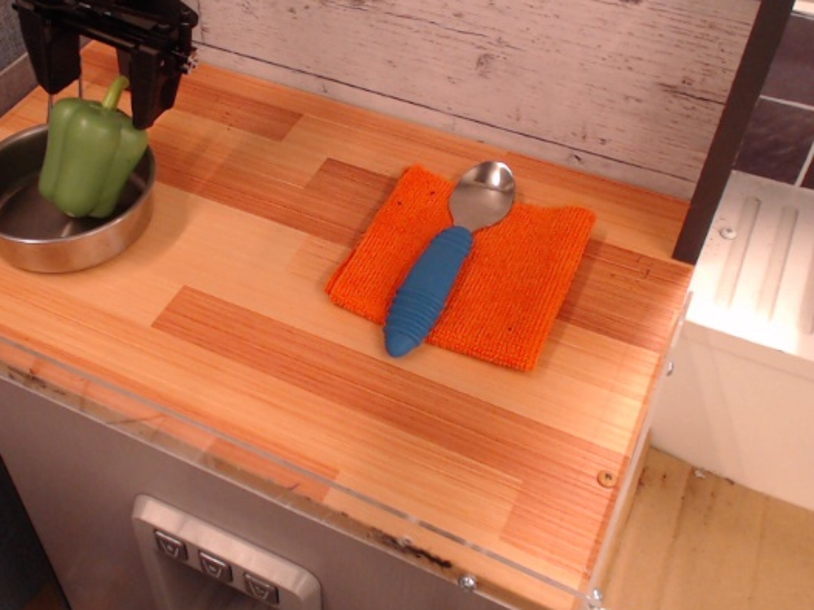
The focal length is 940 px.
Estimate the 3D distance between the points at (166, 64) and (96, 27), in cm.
4.0
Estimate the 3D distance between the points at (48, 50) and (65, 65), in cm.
2.0
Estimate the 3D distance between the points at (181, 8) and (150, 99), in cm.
4.7
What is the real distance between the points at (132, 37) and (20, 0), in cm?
5.8
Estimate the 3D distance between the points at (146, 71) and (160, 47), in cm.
1.4
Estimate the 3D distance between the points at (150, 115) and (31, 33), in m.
0.071
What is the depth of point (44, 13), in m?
0.455
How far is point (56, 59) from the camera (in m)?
0.480
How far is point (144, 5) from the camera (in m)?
0.436
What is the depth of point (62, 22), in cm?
46.2
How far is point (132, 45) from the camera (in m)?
0.452
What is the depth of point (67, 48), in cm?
48.6
